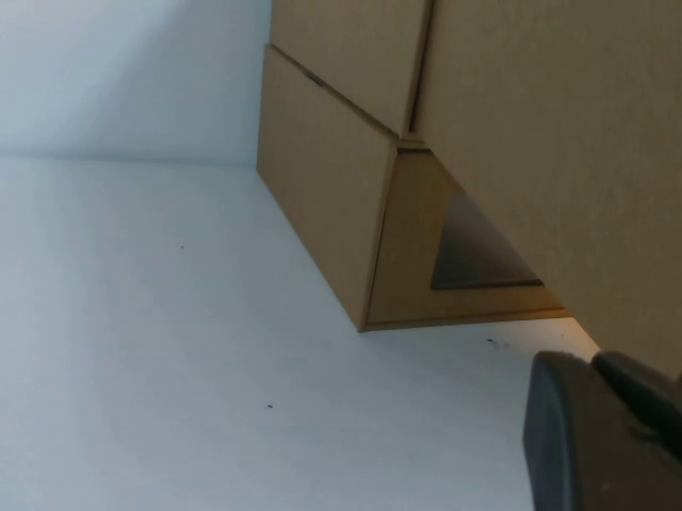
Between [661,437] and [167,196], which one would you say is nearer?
[661,437]

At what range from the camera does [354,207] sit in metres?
0.45

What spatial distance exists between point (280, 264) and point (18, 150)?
29.3cm

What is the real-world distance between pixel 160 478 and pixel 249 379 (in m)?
0.08

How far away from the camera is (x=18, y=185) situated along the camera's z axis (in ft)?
1.87

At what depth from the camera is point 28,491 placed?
0.28 meters

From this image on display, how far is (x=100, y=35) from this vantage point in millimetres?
572

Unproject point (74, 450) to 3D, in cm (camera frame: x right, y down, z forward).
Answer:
(-12.6, 8.8, 30.5)

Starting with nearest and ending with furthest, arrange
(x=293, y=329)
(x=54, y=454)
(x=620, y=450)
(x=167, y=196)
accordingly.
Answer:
(x=620, y=450) → (x=54, y=454) → (x=293, y=329) → (x=167, y=196)

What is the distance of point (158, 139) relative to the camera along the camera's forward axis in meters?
0.63

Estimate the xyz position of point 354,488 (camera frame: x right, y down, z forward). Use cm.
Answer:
(0.5, 10.7, 30.6)

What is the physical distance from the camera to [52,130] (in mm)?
600

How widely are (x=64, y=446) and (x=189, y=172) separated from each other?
1.227 feet

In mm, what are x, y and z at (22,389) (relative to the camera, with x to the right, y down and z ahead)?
(-166, 66, 339)

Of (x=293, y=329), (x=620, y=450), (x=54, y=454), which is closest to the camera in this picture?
(x=620, y=450)

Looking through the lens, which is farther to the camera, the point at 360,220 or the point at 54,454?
the point at 360,220

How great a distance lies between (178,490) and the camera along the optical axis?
0.29 metres

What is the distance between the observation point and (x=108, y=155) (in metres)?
0.62

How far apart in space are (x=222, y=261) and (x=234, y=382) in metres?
0.14

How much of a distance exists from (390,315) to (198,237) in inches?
6.72

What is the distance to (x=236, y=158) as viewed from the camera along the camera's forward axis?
658mm

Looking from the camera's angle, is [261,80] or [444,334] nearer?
[444,334]

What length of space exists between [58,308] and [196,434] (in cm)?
14.8
